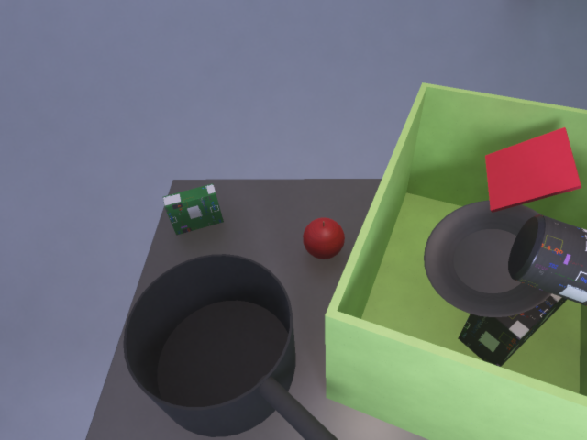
Query: Tell me how far into the scene the tile at (531, 170) sits, measured from the camera. In cm, please. Reply in plain English.
Result: Roughly 55.1 cm.
Query: Depth of the pot at (217, 347) from the viewer, in cm? Reply in plain English.
Result: 61.2 cm, roughly.
Query: How far is the plate at (480, 260) from me, looking through this camera, in cm? Reply in plain English.
Result: Around 55.0 cm.
Query: What's the range from the camera to the box at (193, 209), in cm? Reply in plain English.
Result: 72.4 cm, roughly.
Query: Find the distance between the point at (418, 368) and the camera. In cm, please. Reply in plain English.
Result: Around 39.7 cm.
Query: Is the camera closer to the point at (328, 68) than to the point at (435, 181)? (Y/N)
Result: N
